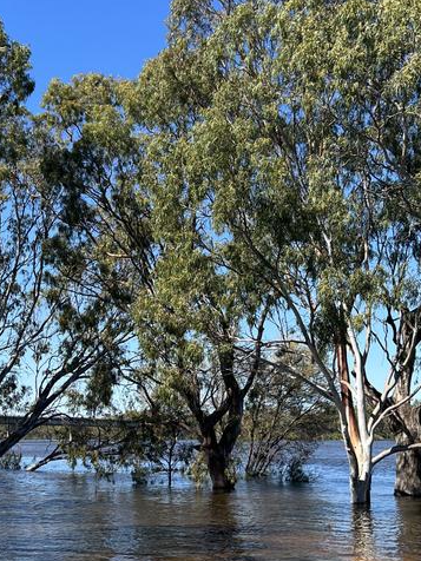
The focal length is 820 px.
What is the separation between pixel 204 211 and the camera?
2787 cm

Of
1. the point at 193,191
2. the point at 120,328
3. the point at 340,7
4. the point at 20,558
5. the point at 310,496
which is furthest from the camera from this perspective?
the point at 120,328

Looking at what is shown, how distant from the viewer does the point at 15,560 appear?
14168mm

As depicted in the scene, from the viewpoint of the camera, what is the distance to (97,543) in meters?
16.8

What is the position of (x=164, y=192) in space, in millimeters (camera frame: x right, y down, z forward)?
(-1554, -2902, 27752)

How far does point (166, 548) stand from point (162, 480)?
24.7 metres

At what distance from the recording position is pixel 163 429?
39347 mm

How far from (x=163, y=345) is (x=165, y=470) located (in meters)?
13.2

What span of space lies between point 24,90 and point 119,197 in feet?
25.6

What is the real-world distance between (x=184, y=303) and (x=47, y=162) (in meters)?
12.4

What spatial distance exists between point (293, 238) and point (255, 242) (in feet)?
4.20

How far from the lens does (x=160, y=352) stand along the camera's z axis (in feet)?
97.7

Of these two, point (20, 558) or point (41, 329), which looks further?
point (41, 329)

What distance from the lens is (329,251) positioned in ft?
82.1

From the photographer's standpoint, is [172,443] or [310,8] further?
[172,443]

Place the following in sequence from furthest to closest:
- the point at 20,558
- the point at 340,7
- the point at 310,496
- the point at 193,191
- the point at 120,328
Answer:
the point at 120,328, the point at 310,496, the point at 193,191, the point at 340,7, the point at 20,558

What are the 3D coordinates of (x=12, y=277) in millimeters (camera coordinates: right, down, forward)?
(-9949, -130, 40818)

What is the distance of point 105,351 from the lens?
40575 mm

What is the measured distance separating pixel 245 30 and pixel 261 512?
15615mm

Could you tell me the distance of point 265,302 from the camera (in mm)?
27320

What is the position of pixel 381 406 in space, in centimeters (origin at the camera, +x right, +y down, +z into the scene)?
(585, 431, 2787)

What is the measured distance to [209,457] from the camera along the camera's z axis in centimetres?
3530

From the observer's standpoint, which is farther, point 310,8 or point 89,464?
point 89,464
